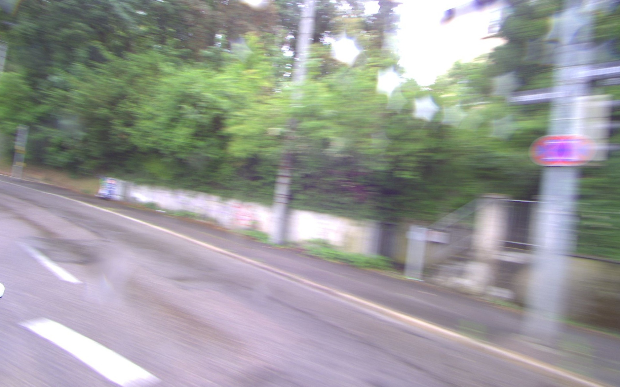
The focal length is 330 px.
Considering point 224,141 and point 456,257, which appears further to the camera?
point 224,141

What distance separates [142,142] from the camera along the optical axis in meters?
13.9

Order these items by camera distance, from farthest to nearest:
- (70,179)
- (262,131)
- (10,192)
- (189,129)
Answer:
1. (70,179)
2. (10,192)
3. (189,129)
4. (262,131)

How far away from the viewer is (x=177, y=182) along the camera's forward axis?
47.7 feet

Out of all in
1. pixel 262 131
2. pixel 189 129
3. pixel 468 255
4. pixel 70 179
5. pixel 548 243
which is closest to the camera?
pixel 548 243

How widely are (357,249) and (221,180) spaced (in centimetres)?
655

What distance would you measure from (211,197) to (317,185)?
5.63m

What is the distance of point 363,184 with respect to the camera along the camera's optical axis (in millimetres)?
8362

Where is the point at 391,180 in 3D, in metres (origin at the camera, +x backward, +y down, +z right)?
(-8.64, -0.34, 2.16)

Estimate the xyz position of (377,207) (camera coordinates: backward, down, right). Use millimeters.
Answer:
(-8924, 378, 1859)

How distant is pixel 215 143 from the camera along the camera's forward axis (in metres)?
12.6

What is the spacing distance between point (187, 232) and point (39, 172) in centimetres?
1874

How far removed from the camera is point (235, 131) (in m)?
10.5

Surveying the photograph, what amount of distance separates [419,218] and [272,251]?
161 inches

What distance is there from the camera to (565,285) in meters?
5.60

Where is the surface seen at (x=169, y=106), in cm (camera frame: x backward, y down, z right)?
(-1272, -324, -544)

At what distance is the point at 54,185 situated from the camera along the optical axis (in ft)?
66.3

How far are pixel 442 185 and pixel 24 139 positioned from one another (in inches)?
1001

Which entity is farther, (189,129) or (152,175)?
(152,175)

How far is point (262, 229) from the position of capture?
35.8 feet

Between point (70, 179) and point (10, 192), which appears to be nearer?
point (10, 192)

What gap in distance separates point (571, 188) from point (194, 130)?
11311mm

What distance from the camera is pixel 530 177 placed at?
350 inches
